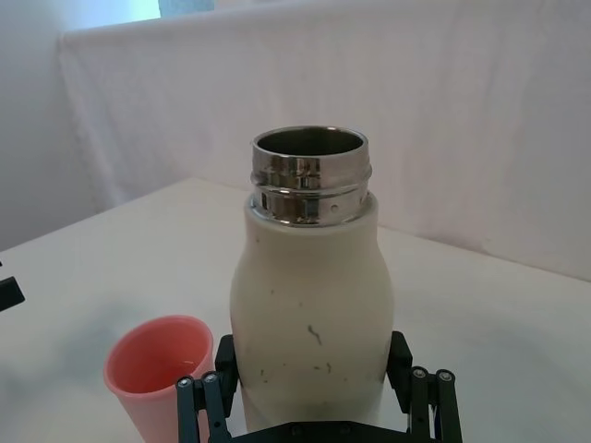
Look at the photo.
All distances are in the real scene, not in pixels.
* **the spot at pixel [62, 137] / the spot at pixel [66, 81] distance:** 5.1 inches
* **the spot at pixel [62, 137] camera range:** 34.5 inches
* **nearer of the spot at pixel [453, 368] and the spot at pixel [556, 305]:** The spot at pixel [453, 368]
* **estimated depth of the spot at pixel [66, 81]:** 33.3 inches
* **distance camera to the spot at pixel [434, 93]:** 15.7 inches
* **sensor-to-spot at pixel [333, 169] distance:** 4.2 inches
